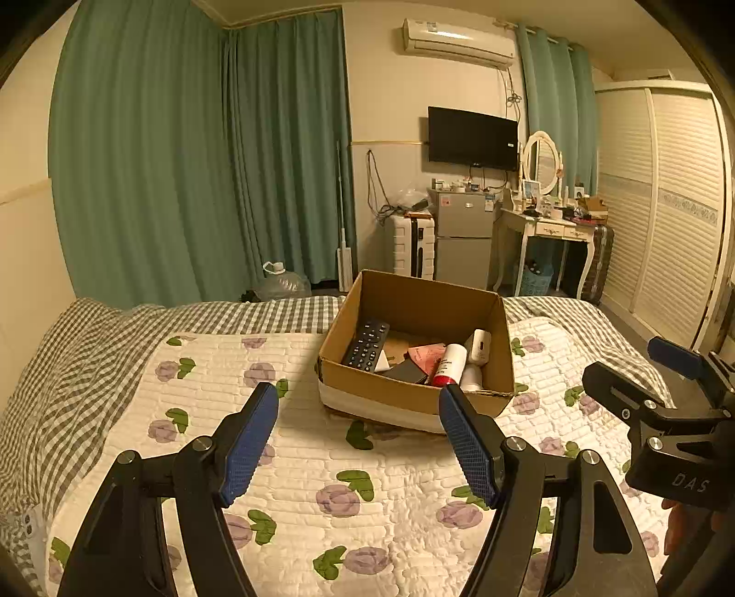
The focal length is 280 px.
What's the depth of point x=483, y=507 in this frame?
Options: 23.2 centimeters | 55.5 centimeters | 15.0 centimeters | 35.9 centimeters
23.2 centimeters
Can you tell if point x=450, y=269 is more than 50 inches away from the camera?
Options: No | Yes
Yes
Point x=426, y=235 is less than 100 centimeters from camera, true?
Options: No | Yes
No
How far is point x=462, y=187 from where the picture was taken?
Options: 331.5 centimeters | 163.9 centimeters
163.9 centimeters
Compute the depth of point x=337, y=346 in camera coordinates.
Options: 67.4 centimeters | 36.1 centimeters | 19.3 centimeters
36.1 centimeters
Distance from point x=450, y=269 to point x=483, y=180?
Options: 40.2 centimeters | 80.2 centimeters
80.2 centimeters
